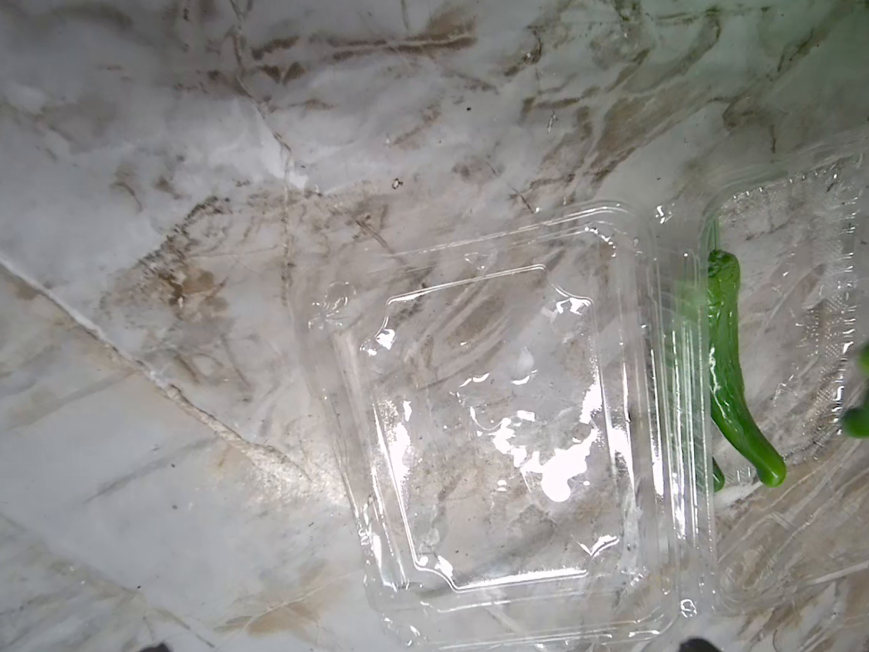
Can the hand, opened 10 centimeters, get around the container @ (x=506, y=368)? No
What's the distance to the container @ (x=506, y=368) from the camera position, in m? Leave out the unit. 0.226
